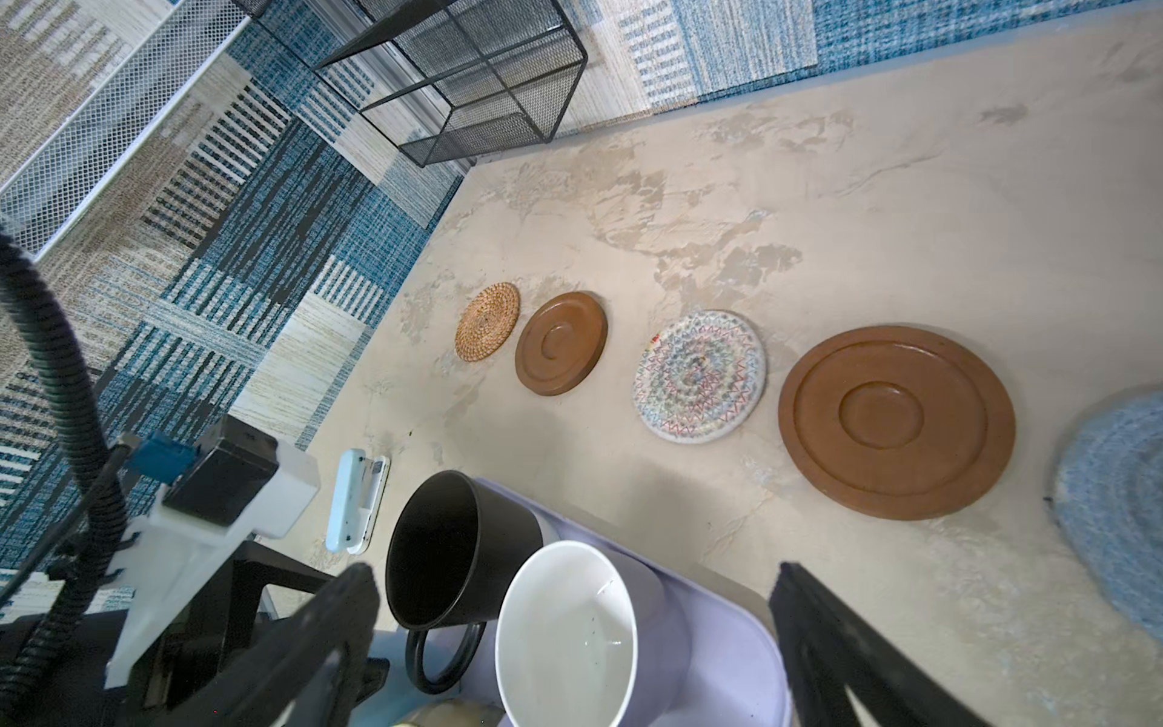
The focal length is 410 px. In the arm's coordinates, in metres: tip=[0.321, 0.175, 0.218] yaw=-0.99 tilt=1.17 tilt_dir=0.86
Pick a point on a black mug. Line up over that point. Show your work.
Black mug: at (458, 549)
Going straight down, the gripper lands at: (764, 636)
Gap right in the image ≈ -0.196 m
Gap up in the image ≈ 0.058 m
Image right, in the arm's axes = (cos(yaw), sin(yaw)) = (cos(-0.99), sin(-0.99)) = (0.549, -0.836)
Image up, in the arm's axes = (-sin(yaw), cos(yaw)) = (0.836, 0.549)
Move = gap right · image right + gap up · image up = -0.196 · (0.549, -0.836) + 0.058 · (0.836, 0.549) = (-0.059, 0.196) m
New position = tip + move = (0.321, 0.175) + (-0.059, 0.196) = (0.262, 0.371) m
Length of the move = √((-0.059)² + 0.196²) = 0.205 m
Already lined up (within 0.02 m)? 0.205 ≥ 0.02, so no
